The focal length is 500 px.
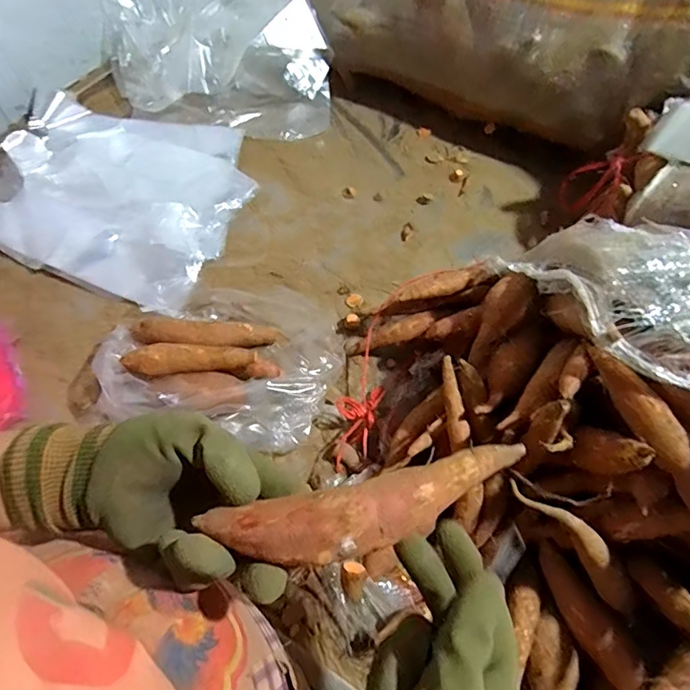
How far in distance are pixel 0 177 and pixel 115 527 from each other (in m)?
0.588

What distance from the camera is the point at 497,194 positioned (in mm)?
701

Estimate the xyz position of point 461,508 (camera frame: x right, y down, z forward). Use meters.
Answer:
(0.101, 0.141, 0.436)

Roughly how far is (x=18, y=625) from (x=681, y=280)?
0.435 metres

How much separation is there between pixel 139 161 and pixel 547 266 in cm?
52.7

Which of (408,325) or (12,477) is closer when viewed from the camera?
(12,477)

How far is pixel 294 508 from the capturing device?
273 mm

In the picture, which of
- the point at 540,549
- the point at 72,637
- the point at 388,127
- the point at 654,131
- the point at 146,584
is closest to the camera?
the point at 72,637

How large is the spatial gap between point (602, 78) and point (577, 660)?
622 mm

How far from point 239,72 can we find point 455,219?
0.364 meters

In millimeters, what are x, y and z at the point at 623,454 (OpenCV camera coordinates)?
(195, 77, 352)

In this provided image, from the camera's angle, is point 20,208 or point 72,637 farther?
point 20,208

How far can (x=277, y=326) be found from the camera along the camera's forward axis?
0.581m

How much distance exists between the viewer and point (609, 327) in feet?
1.154

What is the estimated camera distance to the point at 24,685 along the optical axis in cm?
17.5

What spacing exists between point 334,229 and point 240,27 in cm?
33.1

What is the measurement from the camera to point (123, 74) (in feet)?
2.395

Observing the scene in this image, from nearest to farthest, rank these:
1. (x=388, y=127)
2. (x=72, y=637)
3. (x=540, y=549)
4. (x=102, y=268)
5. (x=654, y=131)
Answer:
(x=72, y=637) < (x=540, y=549) < (x=654, y=131) < (x=102, y=268) < (x=388, y=127)

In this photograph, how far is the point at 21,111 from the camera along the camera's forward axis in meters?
0.694

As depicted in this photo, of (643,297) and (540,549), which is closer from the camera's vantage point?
(643,297)

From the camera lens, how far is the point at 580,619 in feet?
1.366

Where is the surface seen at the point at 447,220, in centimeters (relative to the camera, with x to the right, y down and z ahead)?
(13.7, -16.7, 67.2)

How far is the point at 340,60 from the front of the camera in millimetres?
711
